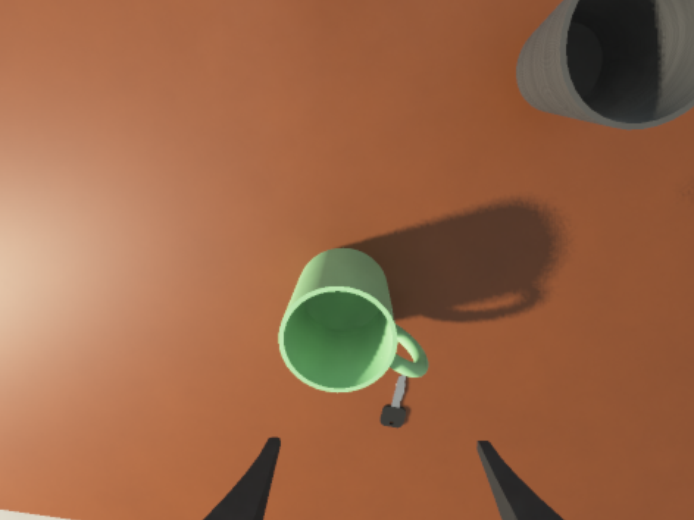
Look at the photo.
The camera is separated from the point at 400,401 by 351 mm.
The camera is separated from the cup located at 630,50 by 239 mm.
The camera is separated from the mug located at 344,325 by 326 mm.
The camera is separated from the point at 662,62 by 218 mm.
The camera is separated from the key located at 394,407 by 350 mm.
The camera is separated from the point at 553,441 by 360 mm.
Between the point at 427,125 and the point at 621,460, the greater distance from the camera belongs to the point at 621,460.
